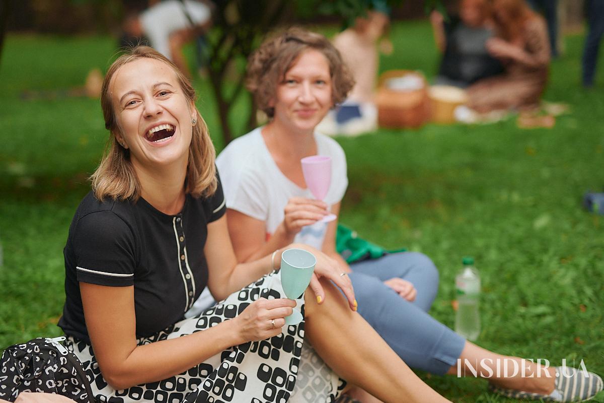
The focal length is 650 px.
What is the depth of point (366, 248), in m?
3.164
